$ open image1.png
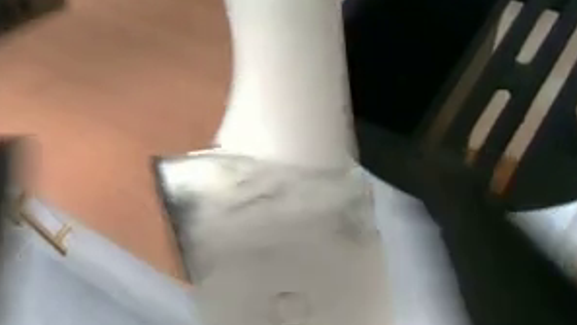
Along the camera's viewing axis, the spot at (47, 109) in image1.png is 59.2 centimeters out.
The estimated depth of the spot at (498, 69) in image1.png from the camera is 29.0 centimeters.
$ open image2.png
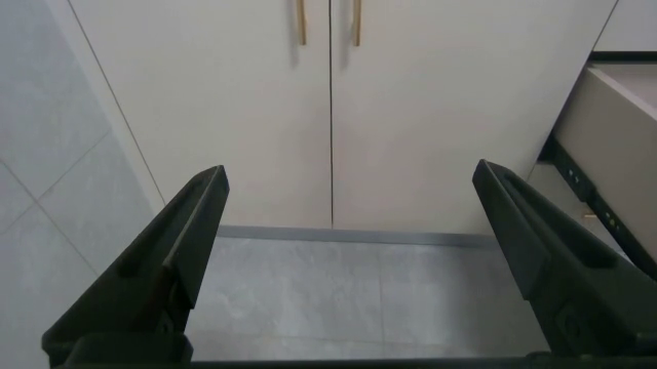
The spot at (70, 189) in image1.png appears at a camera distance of 53.5 centimeters.
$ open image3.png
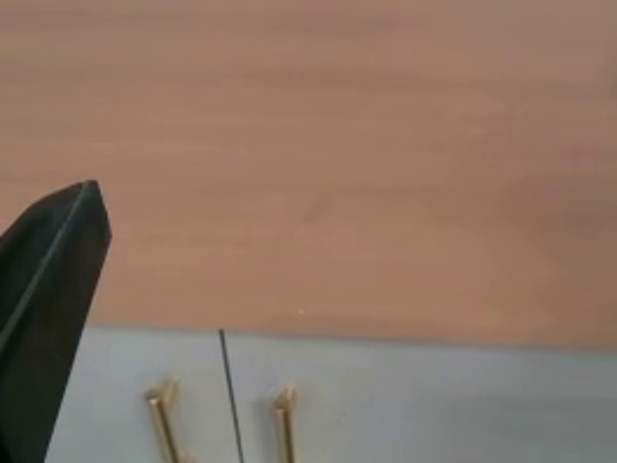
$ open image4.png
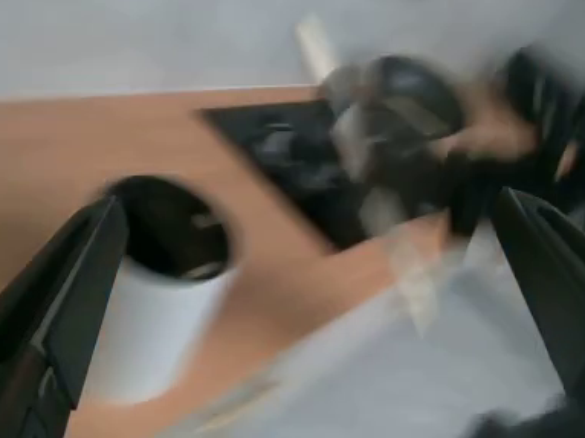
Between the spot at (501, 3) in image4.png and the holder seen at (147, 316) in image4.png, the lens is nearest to the holder seen at (147, 316) in image4.png.
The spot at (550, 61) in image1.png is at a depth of 28.7 centimeters.
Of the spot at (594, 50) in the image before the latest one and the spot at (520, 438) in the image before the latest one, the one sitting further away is the spot at (594, 50) in the image before the latest one.
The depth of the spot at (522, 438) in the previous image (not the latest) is 50.1 centimeters.
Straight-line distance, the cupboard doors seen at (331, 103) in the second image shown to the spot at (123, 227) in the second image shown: 51.2 centimeters.
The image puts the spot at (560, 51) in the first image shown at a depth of 28.7 centimeters.
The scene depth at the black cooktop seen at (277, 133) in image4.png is 110.9 centimeters.
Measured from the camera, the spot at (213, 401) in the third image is 49.2 centimeters away.
